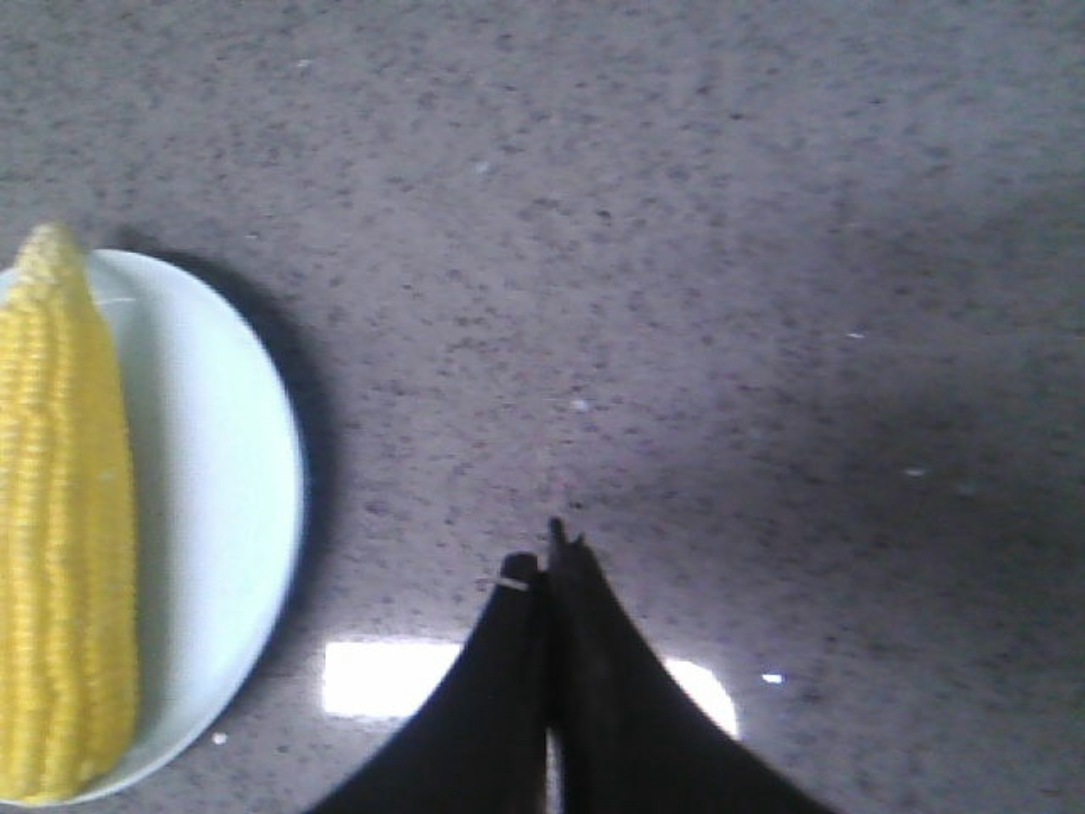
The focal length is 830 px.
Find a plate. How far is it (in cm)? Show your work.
Location: (216, 441)
Endpoints: (182, 751), (200, 281)
Size in pixels = √((200 - 182)² + (751 - 281)²) = 470 px
Real size ≈ 14.8 cm
Distance = focal length · real size / size in pixels = 830 · 14.8 / 470 = 26.1 cm
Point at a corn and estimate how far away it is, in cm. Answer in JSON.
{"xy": [70, 677], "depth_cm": 24.9}
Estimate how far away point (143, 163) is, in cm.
31.8
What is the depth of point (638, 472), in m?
0.26
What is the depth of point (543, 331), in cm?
27.0
